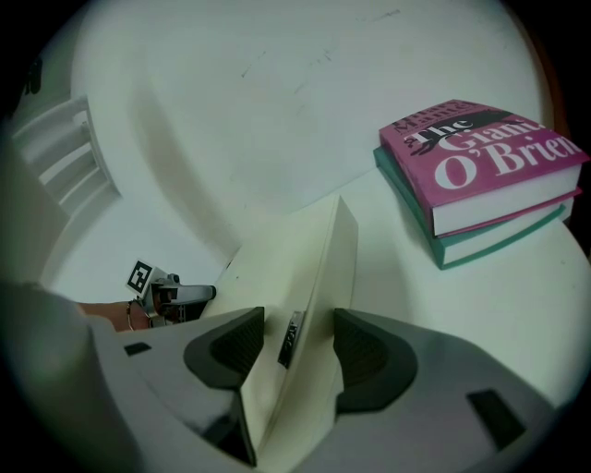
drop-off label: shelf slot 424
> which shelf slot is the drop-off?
The drop-off is shelf slot 424.
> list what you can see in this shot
Two stacked books, a pale book or box-like object between the gripper jaws, a second gripper with a square marker on it, part of someone's wrist, a white surface and a white slatted thing at the left.
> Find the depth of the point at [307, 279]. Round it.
~10 centimetres.
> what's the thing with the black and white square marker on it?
It looks like another hand-held gripper.
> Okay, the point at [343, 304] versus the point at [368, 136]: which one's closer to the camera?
The point at [343, 304].
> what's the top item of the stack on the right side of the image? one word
Book
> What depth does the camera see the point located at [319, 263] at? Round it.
~10 centimetres.
